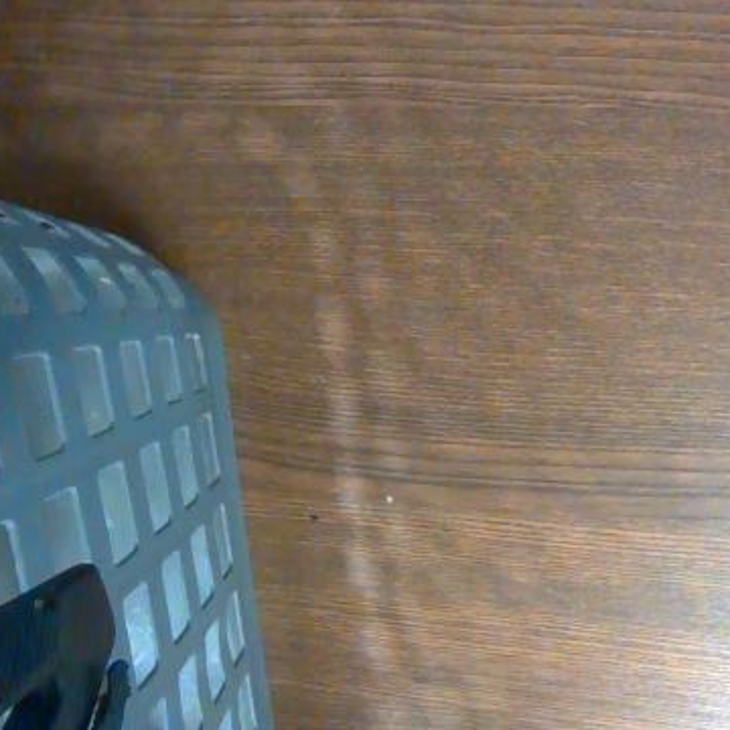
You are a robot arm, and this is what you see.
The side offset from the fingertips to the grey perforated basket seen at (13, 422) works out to 9.9 cm left.
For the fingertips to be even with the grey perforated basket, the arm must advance 5.9 cm.
